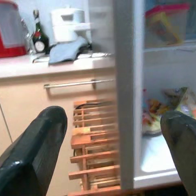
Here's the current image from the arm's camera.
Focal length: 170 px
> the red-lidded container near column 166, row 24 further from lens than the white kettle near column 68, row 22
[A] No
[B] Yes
[A]
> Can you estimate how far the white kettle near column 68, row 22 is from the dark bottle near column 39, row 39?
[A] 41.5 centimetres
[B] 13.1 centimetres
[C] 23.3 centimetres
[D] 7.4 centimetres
[C]
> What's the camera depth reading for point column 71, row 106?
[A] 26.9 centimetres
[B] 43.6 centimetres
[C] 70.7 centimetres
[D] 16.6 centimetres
[C]
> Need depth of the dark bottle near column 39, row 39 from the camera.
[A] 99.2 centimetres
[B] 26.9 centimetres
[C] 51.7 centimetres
[A]
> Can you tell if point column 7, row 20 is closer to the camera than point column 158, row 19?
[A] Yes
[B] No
[B]
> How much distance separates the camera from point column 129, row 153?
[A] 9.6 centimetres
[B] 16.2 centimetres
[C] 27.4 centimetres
[C]
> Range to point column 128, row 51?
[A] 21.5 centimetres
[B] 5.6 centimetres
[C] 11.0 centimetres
[A]
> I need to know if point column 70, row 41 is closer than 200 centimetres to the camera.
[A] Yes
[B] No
[A]
